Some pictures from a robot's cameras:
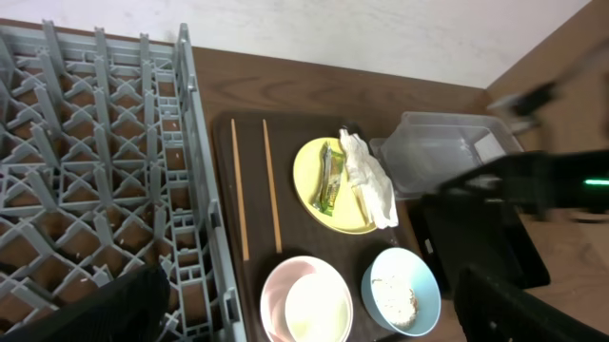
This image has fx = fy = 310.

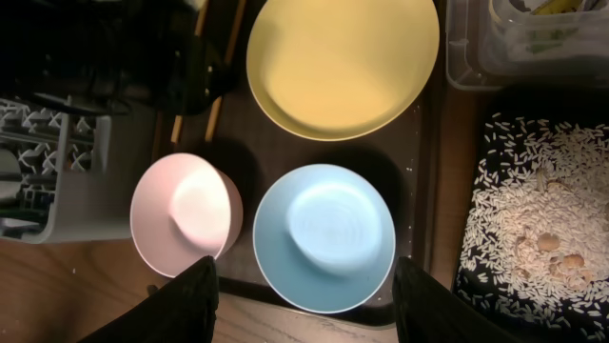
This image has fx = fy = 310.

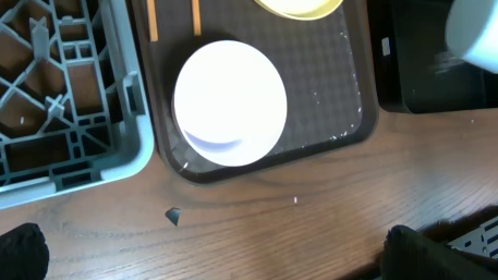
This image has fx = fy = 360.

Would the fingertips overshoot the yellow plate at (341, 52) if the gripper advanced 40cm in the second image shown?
Yes.
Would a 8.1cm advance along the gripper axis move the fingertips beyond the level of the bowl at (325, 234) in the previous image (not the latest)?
No.
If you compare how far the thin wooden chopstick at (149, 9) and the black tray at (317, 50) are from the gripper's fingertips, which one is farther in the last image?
The black tray.
